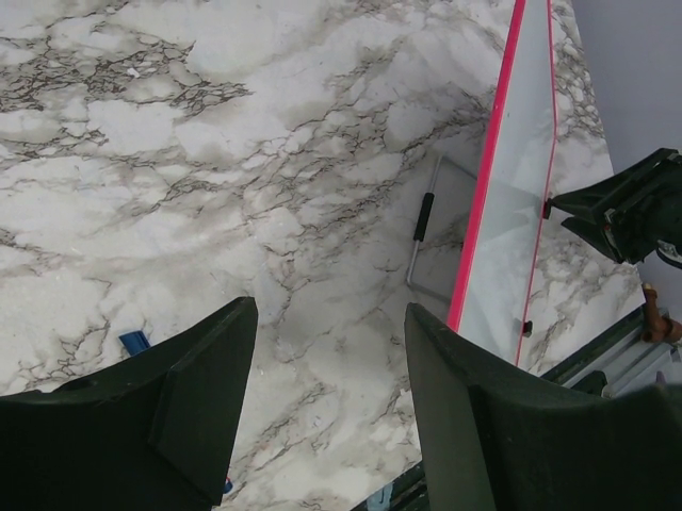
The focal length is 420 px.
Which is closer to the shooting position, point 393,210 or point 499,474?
point 499,474

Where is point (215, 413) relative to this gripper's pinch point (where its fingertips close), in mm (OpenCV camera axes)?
(-25, 19, -46)

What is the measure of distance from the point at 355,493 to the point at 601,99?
2.169ft

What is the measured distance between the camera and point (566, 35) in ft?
2.007

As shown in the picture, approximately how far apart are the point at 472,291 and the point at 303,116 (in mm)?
231

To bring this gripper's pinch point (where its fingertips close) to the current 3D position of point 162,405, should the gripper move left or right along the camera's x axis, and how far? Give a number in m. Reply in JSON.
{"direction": "left", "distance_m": 0.025}

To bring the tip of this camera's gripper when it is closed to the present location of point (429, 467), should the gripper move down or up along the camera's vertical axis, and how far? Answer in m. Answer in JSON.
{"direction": "down", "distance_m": 0.033}

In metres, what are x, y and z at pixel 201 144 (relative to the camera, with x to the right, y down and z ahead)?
(-0.113, -0.093, 0.332)

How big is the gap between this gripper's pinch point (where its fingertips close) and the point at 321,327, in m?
0.225

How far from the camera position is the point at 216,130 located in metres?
0.339

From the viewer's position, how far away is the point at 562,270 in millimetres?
555

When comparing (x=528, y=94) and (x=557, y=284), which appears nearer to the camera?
(x=528, y=94)

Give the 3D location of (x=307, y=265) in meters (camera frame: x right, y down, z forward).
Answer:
(-0.032, 0.004, 0.368)

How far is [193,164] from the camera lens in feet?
1.073

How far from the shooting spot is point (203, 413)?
0.306 ft

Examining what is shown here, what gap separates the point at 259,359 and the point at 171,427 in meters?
0.270

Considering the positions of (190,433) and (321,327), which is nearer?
(190,433)

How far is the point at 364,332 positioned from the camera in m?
0.392

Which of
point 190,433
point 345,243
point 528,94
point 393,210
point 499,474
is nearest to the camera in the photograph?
point 499,474

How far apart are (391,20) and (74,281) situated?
39.4 cm

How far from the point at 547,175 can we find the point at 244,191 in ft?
1.198

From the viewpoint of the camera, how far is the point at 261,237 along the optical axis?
13.76 inches

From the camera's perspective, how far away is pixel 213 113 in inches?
13.33

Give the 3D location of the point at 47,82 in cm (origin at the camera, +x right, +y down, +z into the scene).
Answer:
(-20.3, -12.2, 28.3)

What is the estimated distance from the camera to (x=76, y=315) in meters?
0.279

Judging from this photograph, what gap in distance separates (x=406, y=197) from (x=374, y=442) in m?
0.241

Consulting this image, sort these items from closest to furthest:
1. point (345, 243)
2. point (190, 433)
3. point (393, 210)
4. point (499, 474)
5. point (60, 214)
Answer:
point (499, 474)
point (190, 433)
point (60, 214)
point (345, 243)
point (393, 210)
